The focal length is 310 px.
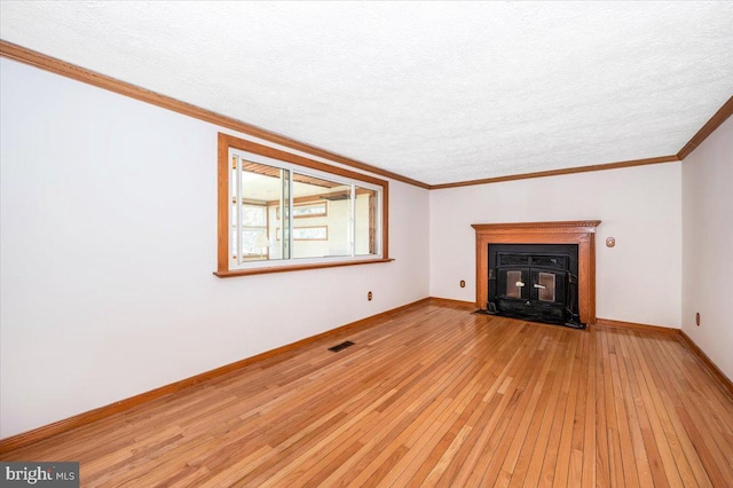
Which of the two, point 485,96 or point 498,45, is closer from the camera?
point 498,45

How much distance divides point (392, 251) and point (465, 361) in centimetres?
228

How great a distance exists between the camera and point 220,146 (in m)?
2.75

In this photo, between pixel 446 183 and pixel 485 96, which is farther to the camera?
pixel 446 183

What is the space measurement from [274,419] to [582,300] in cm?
445

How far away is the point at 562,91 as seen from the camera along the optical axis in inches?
88.1

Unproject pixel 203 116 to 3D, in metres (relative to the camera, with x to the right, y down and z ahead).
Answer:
(-1.39, -1.09, 2.61)

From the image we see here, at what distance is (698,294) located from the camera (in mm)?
3242

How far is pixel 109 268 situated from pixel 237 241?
3.31 feet

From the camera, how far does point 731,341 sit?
8.05 ft

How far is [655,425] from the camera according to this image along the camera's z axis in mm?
2025

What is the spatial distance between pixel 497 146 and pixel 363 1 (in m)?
2.63

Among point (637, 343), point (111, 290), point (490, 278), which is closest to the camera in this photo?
point (111, 290)

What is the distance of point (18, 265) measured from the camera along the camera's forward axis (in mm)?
1808

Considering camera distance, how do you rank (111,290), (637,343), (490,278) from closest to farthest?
(111,290), (637,343), (490,278)

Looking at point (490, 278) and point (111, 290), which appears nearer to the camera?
point (111, 290)

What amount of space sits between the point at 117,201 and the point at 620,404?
3951 millimetres

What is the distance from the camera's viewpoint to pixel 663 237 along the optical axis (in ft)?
13.0

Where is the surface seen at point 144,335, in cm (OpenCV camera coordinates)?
(-167, 69, 231)

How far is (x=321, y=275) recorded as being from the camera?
3758 millimetres

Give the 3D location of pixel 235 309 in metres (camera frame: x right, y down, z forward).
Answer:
(-1.23, 0.62, 2.88)

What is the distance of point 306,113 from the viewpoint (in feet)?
8.66

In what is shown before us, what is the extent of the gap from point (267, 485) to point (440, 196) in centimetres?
517
